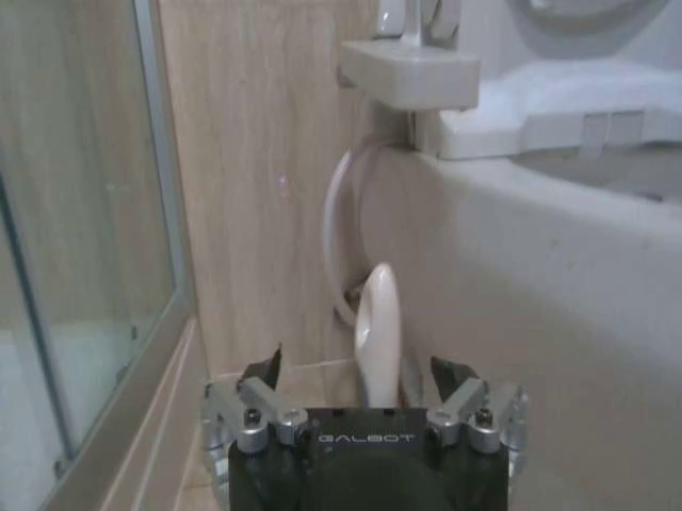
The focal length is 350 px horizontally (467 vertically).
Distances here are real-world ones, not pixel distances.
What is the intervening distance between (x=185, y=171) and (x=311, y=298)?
32.7cm

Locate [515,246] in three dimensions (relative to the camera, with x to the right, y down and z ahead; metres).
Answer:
(0.124, -0.010, 0.250)

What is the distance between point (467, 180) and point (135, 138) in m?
0.538

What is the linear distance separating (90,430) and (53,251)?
0.162 m

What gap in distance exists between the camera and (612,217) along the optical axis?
0.205m

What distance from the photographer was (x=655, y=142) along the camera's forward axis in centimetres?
39.2

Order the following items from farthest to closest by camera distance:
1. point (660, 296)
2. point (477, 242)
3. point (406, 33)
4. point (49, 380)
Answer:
point (406, 33) → point (49, 380) → point (477, 242) → point (660, 296)

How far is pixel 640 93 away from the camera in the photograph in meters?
0.396

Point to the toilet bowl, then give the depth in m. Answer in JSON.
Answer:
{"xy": [553, 277], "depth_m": 0.226}

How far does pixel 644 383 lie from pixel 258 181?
65.3cm

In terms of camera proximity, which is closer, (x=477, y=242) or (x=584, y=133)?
(x=477, y=242)

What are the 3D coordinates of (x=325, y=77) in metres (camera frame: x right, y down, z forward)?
(-0.037, -0.279, 0.681)

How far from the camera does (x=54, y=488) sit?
1.061 feet

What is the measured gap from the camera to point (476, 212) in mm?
280

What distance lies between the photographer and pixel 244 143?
692 millimetres

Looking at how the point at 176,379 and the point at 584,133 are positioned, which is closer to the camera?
the point at 584,133

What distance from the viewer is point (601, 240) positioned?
0.205 meters

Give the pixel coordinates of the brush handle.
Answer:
[379, 333]

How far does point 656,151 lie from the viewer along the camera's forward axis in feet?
1.288
